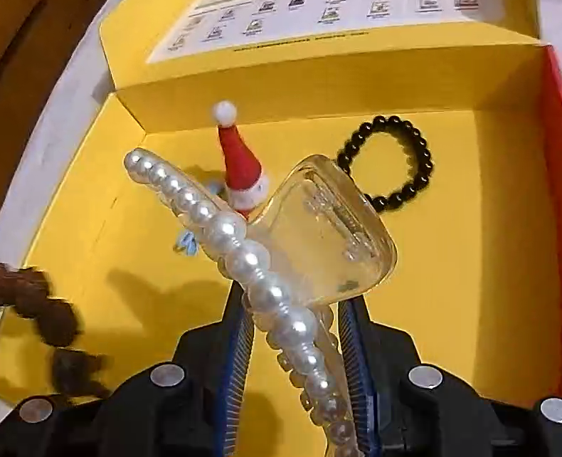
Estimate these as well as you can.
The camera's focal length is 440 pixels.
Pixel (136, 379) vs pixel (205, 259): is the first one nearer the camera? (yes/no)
Yes.
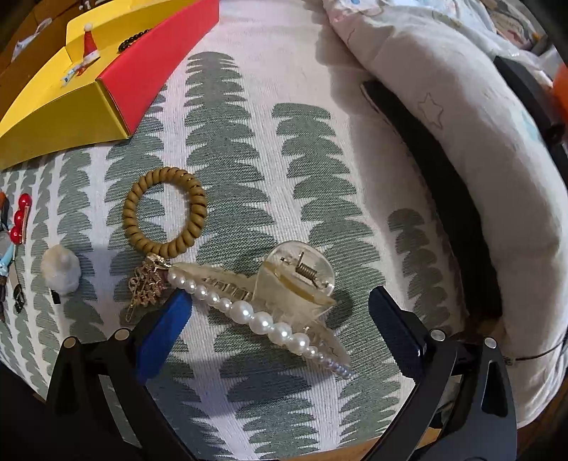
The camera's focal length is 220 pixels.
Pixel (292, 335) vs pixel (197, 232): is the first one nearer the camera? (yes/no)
Yes.
